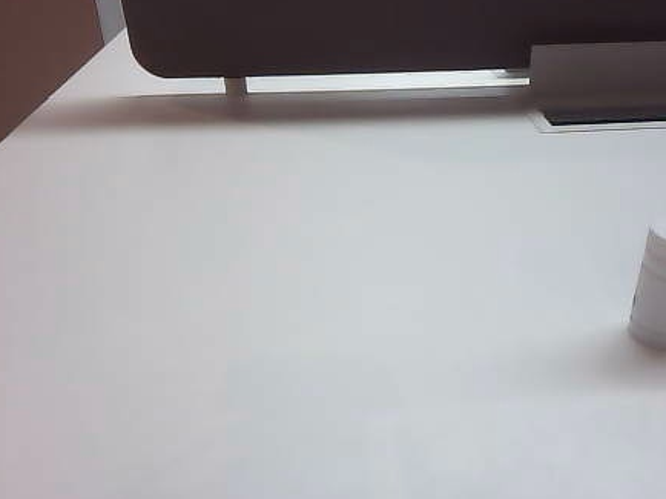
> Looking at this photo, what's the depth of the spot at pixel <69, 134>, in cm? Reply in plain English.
Seen from the camera, the spot at pixel <69, 134> lies at a depth of 69.4 cm.
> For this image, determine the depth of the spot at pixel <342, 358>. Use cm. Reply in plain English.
Looking through the camera, the spot at pixel <342, 358> is about 36.7 cm away.
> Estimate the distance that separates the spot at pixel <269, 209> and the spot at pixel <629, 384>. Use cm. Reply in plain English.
The spot at pixel <269, 209> and the spot at pixel <629, 384> are 29.3 cm apart.
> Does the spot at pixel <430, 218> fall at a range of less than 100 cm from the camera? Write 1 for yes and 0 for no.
1
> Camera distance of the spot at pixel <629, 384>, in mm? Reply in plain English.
Seen from the camera, the spot at pixel <629, 384> lies at a depth of 334 mm.
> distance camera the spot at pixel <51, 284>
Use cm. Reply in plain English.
The estimated depth of the spot at pixel <51, 284> from the camera is 44.9 cm.
